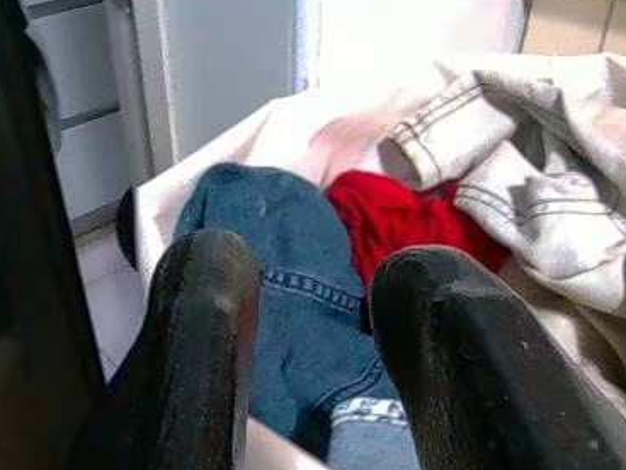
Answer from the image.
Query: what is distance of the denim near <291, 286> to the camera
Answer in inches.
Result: 13.2 in
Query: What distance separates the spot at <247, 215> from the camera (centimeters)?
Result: 30.5 cm
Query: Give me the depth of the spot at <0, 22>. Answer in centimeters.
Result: 46.1 cm
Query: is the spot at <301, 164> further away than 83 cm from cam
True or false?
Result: false
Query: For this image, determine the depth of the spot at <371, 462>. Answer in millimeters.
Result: 234 mm
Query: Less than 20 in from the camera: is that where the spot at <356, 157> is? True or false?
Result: true
